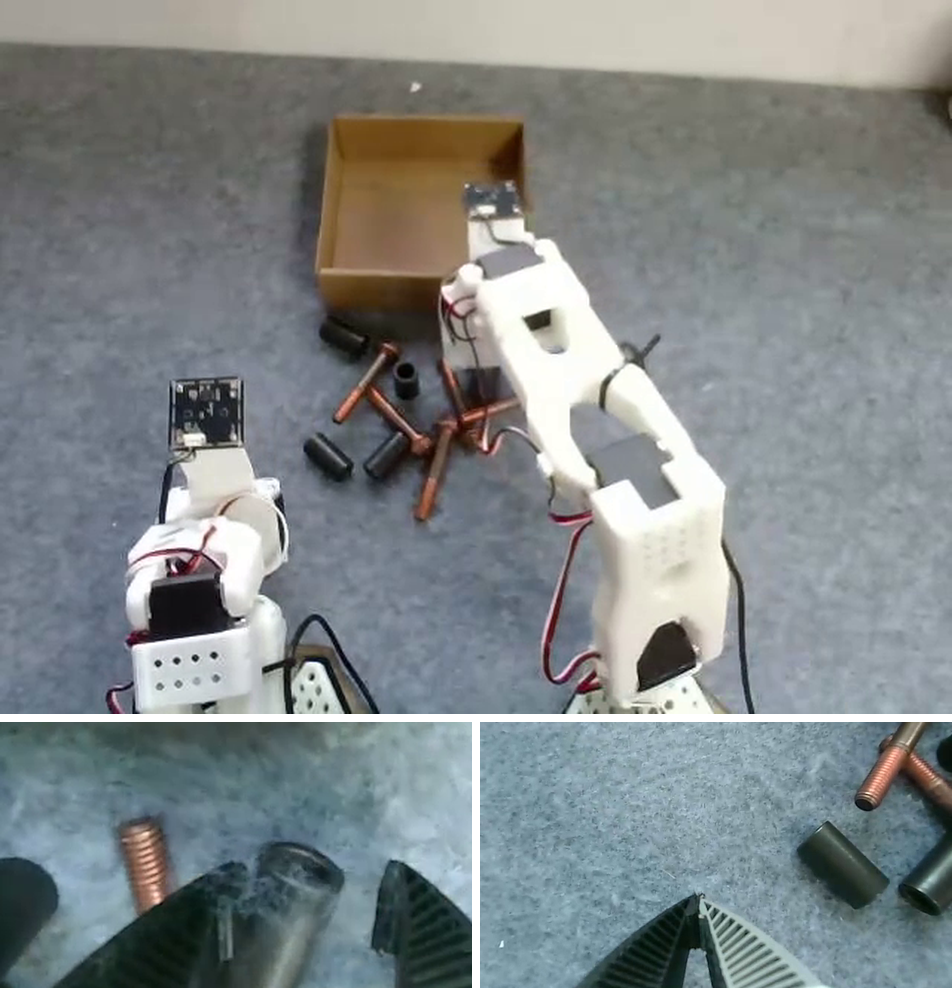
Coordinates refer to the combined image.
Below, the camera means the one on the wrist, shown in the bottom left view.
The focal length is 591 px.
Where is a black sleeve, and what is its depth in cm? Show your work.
Pixel: (277, 927)
Opposite edges: (235, 917), (316, 950)
Size in the image = sqrt((316 - 235)^2 + (950 - 917)^2) = 87 px
Actual size ≈ 1.7 cm
Depth = focal length * actual size / size in the image = 591 * 1.7 / 87 = 11.5 cm
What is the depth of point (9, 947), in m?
0.113
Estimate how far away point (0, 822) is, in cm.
12.8
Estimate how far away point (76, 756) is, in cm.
12.3
